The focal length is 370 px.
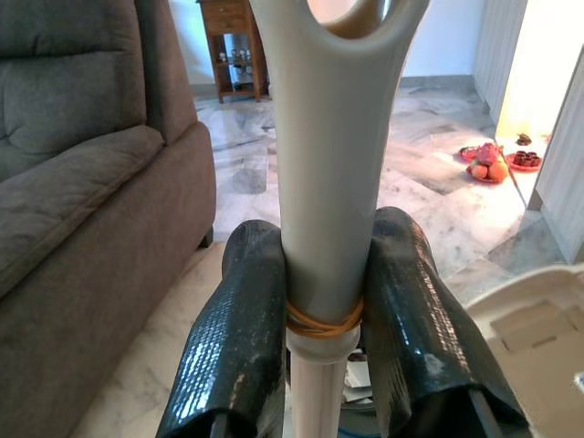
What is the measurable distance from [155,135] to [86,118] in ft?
0.53

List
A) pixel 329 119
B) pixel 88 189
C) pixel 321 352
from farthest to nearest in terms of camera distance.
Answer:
pixel 88 189, pixel 321 352, pixel 329 119

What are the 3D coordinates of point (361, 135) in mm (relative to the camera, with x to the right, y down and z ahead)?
(12, -14, 65)

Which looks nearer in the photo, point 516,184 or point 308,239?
point 308,239

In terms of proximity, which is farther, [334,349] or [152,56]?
[152,56]

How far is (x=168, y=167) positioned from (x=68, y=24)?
381 millimetres

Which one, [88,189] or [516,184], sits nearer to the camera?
[88,189]

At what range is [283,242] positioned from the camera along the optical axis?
0.274 ft

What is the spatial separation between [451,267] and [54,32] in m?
1.25

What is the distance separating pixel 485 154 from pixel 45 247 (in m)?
1.60

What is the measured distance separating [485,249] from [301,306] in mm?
1333

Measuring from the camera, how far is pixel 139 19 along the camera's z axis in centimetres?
93.8

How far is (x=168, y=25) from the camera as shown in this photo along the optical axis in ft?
3.28

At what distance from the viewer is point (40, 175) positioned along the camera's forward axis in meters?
0.79

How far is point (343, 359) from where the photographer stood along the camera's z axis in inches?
4.34

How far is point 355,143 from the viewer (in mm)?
66

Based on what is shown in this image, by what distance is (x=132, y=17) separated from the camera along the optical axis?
89.1cm

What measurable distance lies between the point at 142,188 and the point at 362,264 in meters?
0.91

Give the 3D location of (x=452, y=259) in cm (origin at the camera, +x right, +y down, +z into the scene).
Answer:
(51.4, 13.7, 122.8)

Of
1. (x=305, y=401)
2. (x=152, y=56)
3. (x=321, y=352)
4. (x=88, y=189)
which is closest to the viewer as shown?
(x=321, y=352)

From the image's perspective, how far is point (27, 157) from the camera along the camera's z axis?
3.064 ft

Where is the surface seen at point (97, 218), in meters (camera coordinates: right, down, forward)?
(-0.431, 0.001, 0.807)

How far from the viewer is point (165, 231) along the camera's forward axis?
3.310 ft
